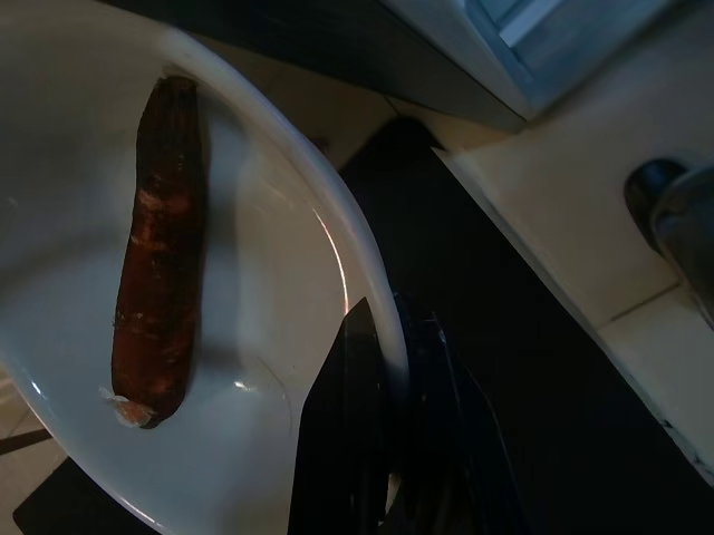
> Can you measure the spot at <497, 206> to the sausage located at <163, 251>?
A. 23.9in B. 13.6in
A
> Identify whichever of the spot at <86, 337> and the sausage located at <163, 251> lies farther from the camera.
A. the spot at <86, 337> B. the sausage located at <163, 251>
A
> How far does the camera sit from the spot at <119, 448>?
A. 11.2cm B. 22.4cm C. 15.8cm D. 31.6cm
C
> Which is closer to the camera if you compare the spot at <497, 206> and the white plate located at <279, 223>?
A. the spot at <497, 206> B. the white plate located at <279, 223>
B
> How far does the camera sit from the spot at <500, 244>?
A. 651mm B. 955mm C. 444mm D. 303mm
A
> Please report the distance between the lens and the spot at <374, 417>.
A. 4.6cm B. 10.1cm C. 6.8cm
C
